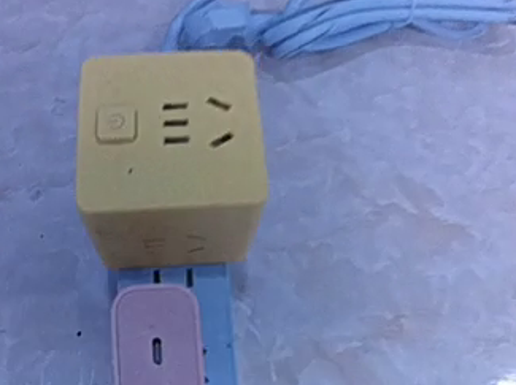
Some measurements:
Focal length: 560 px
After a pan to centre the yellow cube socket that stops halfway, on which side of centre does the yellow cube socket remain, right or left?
Left

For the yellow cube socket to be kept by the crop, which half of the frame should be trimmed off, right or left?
Right

